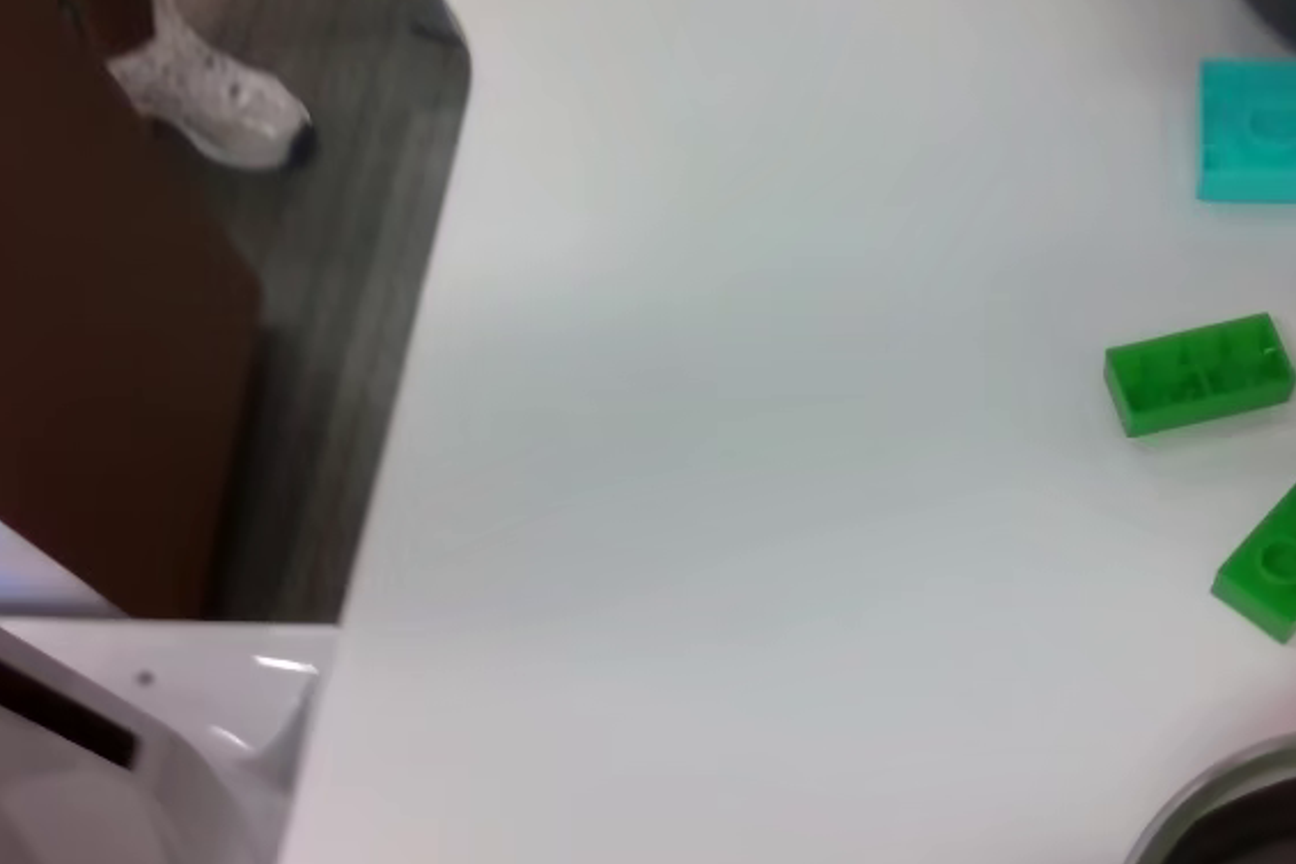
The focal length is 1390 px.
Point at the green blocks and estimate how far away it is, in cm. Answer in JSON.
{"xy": [1200, 376], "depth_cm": 27.0}
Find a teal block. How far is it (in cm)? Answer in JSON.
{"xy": [1283, 127], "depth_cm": 29.3}
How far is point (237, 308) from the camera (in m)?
1.20
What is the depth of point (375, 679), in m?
0.28
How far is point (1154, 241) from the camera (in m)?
0.30
